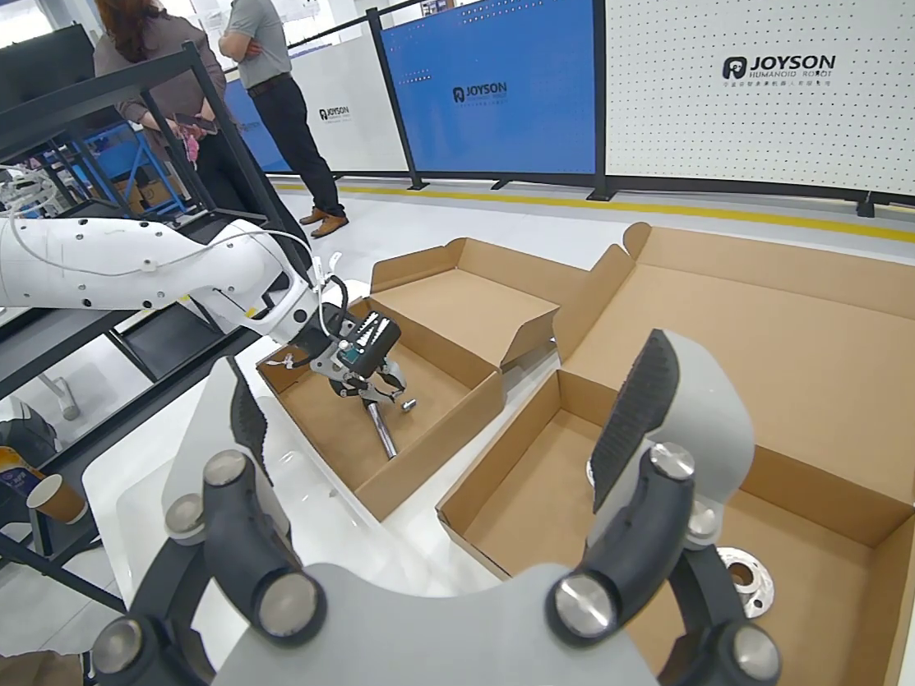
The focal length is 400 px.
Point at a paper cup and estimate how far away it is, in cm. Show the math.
Position in the image: (55, 499)
Opposite edges: (38, 484), (75, 521)
Size in pixels = √((75 - 38)² + (521 - 484)²) = 52 px
True size ≈ 9.3 cm
Depth = focal length × true size / size in pixels = 400 × 9.3 / 52 = 71.5 cm
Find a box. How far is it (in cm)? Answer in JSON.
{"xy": [468, 309], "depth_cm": 63.4}
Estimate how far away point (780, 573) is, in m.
0.300
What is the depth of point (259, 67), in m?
1.924
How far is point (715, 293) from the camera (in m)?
0.459
